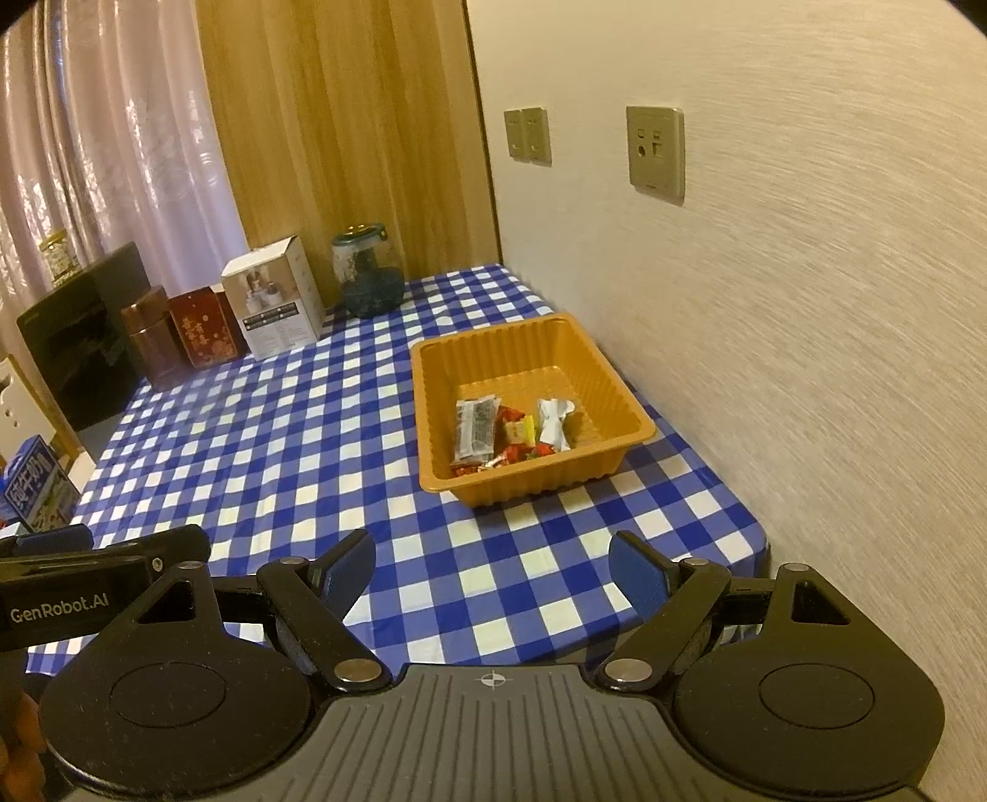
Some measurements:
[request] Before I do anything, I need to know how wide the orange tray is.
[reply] The orange tray is approximately 0.219 meters in width.
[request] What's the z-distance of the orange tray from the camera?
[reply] Relative to the camera, the orange tray sits at a depth of 0.624 meters.
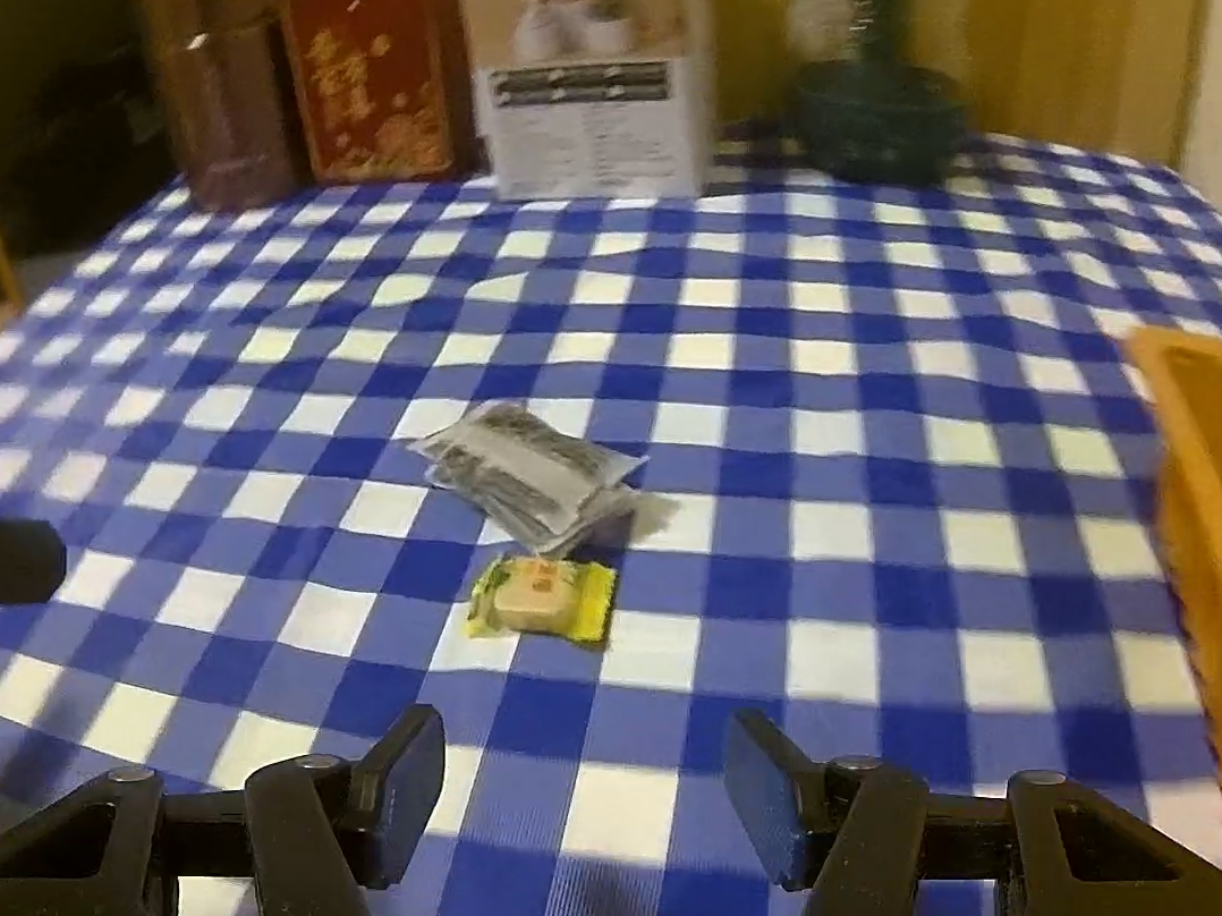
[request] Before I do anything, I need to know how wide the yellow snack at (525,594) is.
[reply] The yellow snack at (525,594) is approximately 0.025 meters in width.
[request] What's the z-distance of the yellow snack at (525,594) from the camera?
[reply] Relative to the camera, the yellow snack at (525,594) sits at a depth of 0.266 meters.
